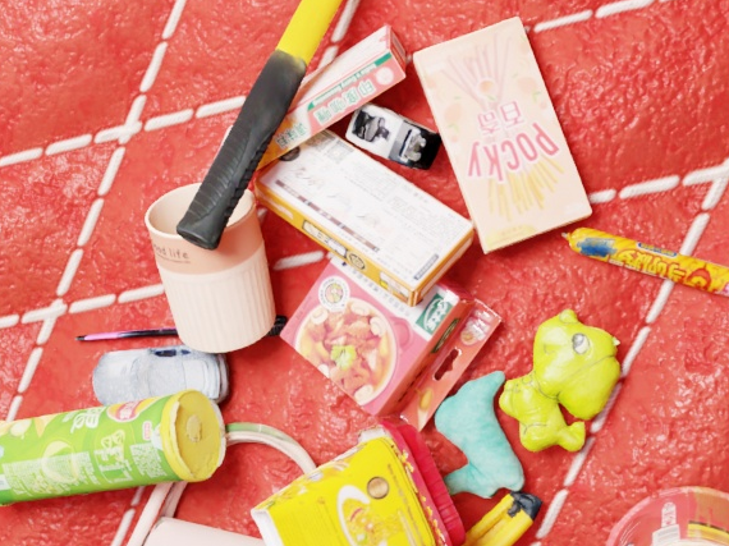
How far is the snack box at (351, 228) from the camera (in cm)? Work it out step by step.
Endpoints: (277, 159), (446, 271)
Actual span ≈ 15.0 cm
Span in the image = √((446 - 277)² + (271 - 159)²) = 203 px
Focal length ≈ 1170 px
Depth = focal length × actual span / span in the image = 1170 × 15.0 / 203 = 86.5 cm
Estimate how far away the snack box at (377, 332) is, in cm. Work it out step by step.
Endpoints: (314, 283), (458, 382)
Actual span ≈ 13.3 cm
Span in the image = √((458 - 314)² + (382 - 283)²) = 175 px
Depth = focal length × actual span / span in the image = 1170 × 13.3 / 175 = 88.9 cm
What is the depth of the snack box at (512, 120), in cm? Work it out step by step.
Endpoints: (465, 35), (539, 235)
Actual span ≈ 15.7 cm
Span in the image = √((539 - 465)² + (235 - 35)²) = 213 px
Depth = focal length × actual span / span in the image = 1170 × 15.7 / 213 = 86.2 cm
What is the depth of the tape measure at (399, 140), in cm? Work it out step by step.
Endpoints: (351, 117), (435, 158)
Actual span ≈ 7.0 cm
Span in the image = √((435 - 351)² + (158 - 117)²) = 93 px
Depth = focal length × actual span / span in the image = 1170 × 7.0 / 93 = 88.1 cm
